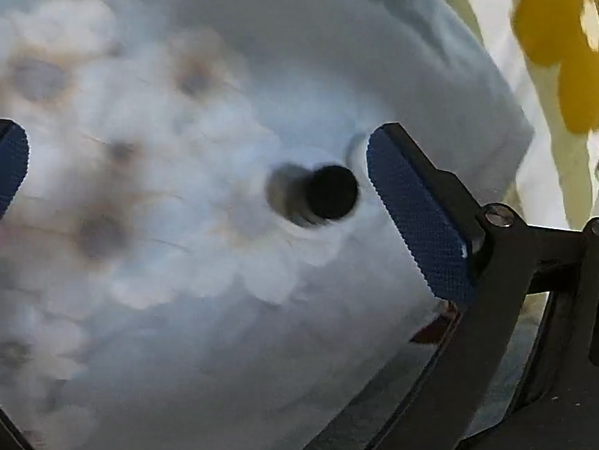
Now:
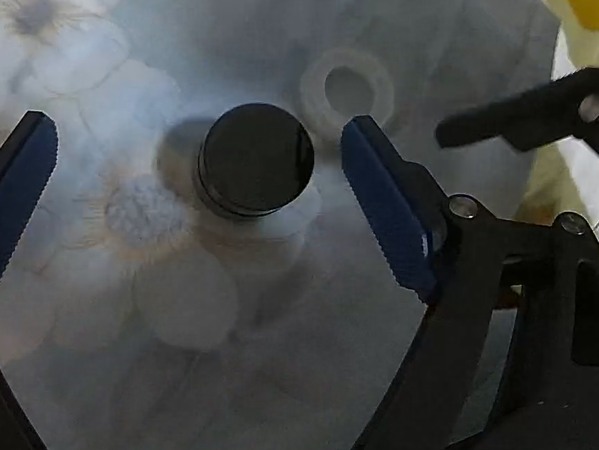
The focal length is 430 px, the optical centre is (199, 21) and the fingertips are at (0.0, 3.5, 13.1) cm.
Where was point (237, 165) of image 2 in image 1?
[312, 192]
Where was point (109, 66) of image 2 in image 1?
[241, 124]
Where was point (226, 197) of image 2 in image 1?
[308, 213]
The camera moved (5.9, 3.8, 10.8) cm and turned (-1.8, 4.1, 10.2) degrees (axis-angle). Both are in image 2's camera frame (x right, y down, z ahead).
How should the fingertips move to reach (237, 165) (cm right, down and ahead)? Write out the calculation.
Match in image 1: (312, 192)
Lens distortion: too large to triangulate
Depth by eye ≈ 14.5 cm
Right of the camera ≈ 1.4 cm
Down from the camera ≈ 5.1 cm
From the fingertips = (right, down, depth) - fingertips = (1.4, 5.1, 14.5) - (0.0, 3.5, 13.1) = (1.4, 1.6, 1.4) cm
Would the fingertips close on that exact spot? no
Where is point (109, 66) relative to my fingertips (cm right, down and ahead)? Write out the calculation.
Match in image 1: (241, 124)
Lens distortion: small
Without the rotation = (241, 124) rotated by (1.8, -4.1, -10.2) degrees = (226, 103)
Shift in x = 226 - 109 = 117 px
Pixels from centre = 226 - 199 = 27 px
Depth = (focal length · move right - pixels from centre · move ahead) / shift = (430 · 5.9 - 27 · 10.8) / 117 = (2537 - 291.6) / 117 = 2245.4 / 117 = 19.2 cm
Right of the camera = (x - centre x) · depth / focal length = (109 - 199) · 19.2 / 430 = -4.0 cm
Down from the camera = (y - centre y) · depth / focal length = (66 - 21) · 19.2 / 430 = 2.0 cm
From the fingertips = (right, down, depth) - fingertips = (-4.0, 2.0, 19.2) - (0.0, 3.5, 13.1) = (-4.0, -1.5, 6.1) cm
Would the fingertips close on that exact spot? no
